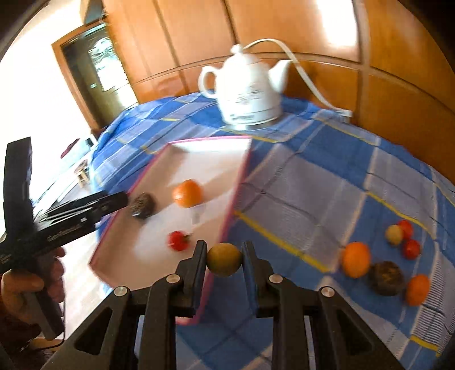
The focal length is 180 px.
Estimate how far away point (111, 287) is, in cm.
16.4
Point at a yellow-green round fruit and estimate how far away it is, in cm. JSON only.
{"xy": [225, 258], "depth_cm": 9.9}
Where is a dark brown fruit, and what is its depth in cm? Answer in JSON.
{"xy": [142, 205], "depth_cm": 24.9}
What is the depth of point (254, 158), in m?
0.292
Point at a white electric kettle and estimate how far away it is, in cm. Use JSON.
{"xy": [250, 90], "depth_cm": 29.9}
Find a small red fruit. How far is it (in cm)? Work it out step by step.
Location: (179, 240)
Edge pixels: (167, 241), (189, 241)
Apparent span = 189 − 167 = 22 px
Real span ≈ 2.6 cm
Distance = focal length × real span ÷ apparent span = 180 × 2.6 ÷ 22 = 21.3 cm
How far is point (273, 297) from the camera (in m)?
0.066
